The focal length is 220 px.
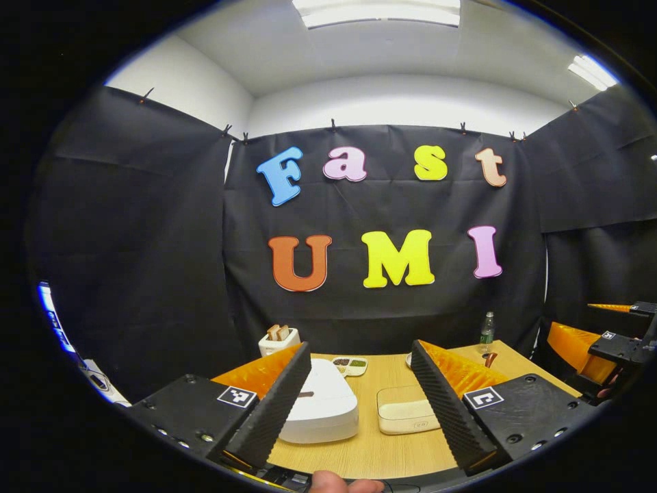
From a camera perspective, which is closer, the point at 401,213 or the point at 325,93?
the point at 401,213

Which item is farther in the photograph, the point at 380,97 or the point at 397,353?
the point at 380,97

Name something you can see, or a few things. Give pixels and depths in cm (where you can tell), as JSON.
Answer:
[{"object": "wooden tabletop", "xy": [370, 452]}, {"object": "wooden spoon", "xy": [490, 359]}, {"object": "white toaster", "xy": [278, 339], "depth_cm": 74.6}, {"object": "white rice cooker", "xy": [322, 407], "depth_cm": 33.1}, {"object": "small divided dish", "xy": [350, 365], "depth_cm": 74.0}, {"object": "bottle", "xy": [486, 330], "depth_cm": 62.0}]

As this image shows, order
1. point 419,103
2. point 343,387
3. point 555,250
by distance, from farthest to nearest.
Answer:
point 419,103, point 555,250, point 343,387

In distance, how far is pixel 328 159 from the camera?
3.417 ft

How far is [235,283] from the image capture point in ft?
3.401

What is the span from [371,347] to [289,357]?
923 millimetres

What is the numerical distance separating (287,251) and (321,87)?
58.46 inches

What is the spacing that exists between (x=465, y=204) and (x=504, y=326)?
28.16 inches

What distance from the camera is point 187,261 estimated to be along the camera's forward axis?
2.690ft

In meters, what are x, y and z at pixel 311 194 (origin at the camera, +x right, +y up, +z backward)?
(-0.092, 0.291, -1.049)

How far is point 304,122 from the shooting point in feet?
3.828

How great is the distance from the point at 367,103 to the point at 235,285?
1492 millimetres

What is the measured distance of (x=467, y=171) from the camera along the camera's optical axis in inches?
34.51

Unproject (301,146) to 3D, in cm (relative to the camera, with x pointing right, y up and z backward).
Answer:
(-16.9, 60.9, -107.2)

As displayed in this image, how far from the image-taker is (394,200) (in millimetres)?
969

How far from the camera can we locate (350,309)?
3.110 ft

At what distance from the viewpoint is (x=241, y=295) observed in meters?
1.034
